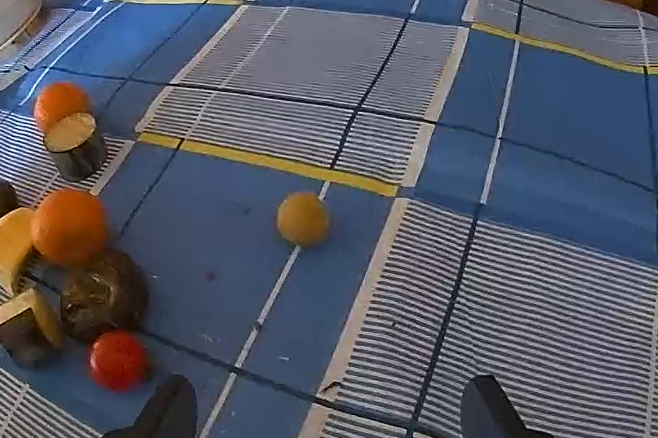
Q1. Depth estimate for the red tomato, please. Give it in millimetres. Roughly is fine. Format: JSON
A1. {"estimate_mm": 189}

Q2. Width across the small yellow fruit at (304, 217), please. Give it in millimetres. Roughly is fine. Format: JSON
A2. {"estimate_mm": 23}

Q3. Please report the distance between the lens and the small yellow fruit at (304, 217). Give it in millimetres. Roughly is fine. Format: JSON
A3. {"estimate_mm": 224}

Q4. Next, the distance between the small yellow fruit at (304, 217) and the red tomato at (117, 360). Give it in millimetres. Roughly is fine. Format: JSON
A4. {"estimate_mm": 102}

